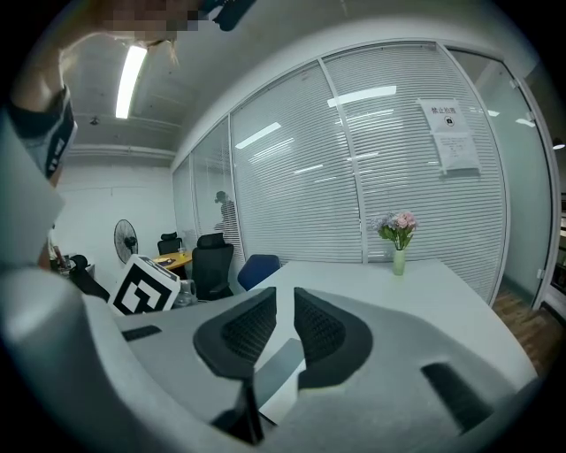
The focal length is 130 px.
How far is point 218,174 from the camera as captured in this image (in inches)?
55.29

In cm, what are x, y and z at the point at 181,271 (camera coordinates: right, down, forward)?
(-160.6, 74.4, 167.6)

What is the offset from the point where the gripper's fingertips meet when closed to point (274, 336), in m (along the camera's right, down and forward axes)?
(-0.028, 0.292, 0.224)

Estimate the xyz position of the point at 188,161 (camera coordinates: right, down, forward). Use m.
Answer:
(-1.635, -1.034, 1.829)

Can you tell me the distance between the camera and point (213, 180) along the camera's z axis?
1474mm

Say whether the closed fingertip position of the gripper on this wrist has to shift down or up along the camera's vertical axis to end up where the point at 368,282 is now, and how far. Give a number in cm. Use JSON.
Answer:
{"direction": "down", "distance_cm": 22.7}

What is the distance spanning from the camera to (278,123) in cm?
94.8

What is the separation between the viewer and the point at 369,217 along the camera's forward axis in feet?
2.365

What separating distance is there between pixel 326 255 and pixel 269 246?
0.495 metres

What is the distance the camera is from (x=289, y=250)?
3.391 feet

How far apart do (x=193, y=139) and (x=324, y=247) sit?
2.492 m

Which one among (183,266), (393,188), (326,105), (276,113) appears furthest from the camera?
(183,266)

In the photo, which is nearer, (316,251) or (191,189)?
(316,251)

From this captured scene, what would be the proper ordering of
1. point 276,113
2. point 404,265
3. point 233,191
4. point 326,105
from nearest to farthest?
point 404,265, point 326,105, point 276,113, point 233,191

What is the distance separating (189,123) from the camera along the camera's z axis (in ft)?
5.900

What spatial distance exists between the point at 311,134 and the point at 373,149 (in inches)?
16.84

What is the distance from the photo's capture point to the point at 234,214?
1.311 meters

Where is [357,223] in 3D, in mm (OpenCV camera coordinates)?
(442, 3, 763)

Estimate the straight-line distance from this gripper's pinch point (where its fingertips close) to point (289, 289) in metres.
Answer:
0.570

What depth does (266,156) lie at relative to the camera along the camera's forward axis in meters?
1.039

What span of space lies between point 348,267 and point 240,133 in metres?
1.513

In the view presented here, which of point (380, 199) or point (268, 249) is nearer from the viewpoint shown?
point (380, 199)

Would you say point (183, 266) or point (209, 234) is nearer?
point (209, 234)

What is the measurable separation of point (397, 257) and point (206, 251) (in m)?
1.599

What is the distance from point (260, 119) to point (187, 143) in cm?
174.5

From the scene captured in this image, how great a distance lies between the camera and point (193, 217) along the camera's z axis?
6.127 feet

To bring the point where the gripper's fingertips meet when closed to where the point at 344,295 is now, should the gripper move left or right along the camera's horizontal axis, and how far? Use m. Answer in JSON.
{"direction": "right", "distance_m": 0.249}
